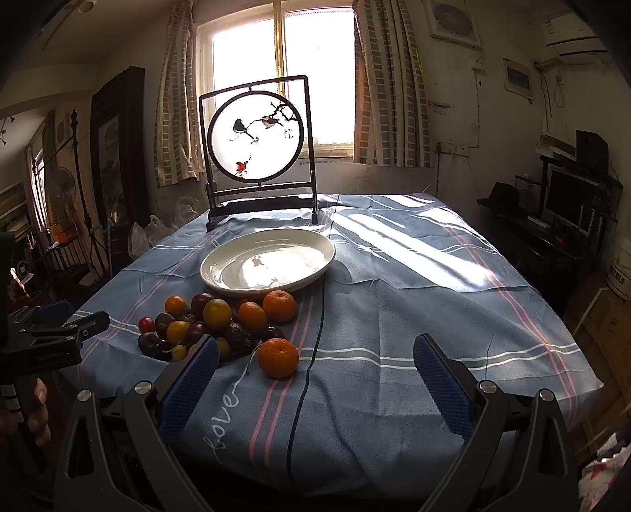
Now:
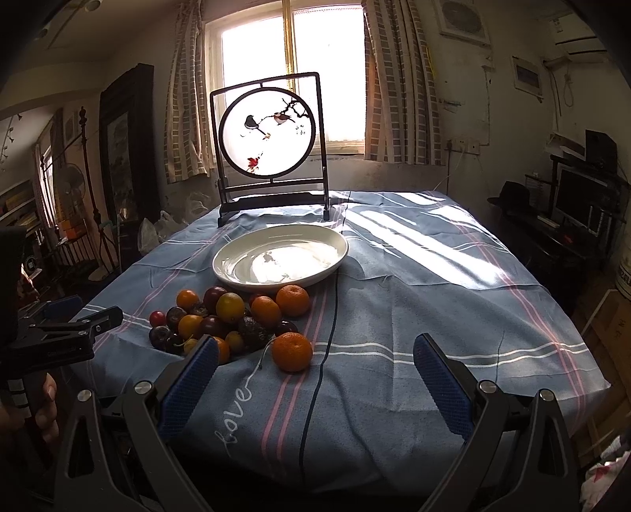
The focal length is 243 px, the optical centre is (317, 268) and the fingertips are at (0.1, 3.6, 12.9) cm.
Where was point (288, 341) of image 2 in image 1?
[273, 347]
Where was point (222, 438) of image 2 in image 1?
[210, 444]
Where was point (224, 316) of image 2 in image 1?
[211, 322]
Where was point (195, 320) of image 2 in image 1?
[183, 326]
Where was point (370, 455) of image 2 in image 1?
[357, 460]
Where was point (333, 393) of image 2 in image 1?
[320, 399]
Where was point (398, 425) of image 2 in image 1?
[384, 431]
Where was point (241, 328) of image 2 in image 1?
[228, 334]
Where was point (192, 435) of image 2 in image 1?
[181, 441]
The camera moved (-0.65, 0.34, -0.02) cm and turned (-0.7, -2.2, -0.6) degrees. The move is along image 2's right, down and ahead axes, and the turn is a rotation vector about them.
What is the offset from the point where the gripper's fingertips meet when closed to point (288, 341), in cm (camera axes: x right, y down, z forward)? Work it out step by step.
Match in image 1: (273, 347)
Lens distortion: small
Without the rotation = (273, 347) rotated by (0.7, 2.2, 0.6) degrees = (282, 343)
Disparity in x = 282 - 288 = -6 px, too small to triangulate
Depth: about 24.7 cm
Right of the camera: about -3.1 cm
Down from the camera: about 7.7 cm
Offset = (right, down, depth) - fingertips = (-3.1, 7.7, 24.7) - (0.1, 3.6, 12.9) = (-3.2, 4.1, 11.8) cm
If I closed now, would that point be between the fingertips? no
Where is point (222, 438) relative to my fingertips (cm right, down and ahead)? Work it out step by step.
Match in image 1: (210, 444)
Lens distortion: too large to triangulate
Depth: about 16.9 cm
Right of the camera: about -8.7 cm
Down from the camera: about 15.6 cm
Offset = (right, down, depth) - fingertips = (-8.7, 15.6, 16.9) - (0.1, 3.6, 12.9) = (-8.8, 12.0, 4.0) cm
If I closed now, would that point be between the fingertips? no
